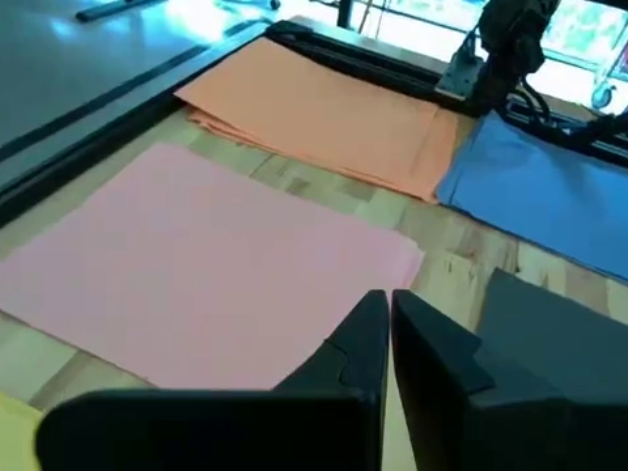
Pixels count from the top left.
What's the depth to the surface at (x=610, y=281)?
406 millimeters
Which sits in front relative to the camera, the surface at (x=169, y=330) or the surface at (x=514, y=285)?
The surface at (x=169, y=330)
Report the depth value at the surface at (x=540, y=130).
584 millimeters
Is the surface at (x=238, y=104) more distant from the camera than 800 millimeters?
No
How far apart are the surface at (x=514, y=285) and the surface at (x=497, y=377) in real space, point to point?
355 millimeters
